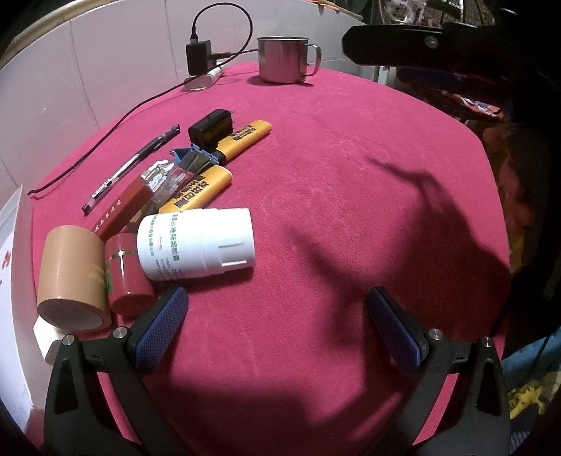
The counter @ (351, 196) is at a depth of sixteen centimetres.
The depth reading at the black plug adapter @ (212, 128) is eighteen centimetres.
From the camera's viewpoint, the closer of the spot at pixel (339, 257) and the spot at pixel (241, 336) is the spot at pixel (241, 336).
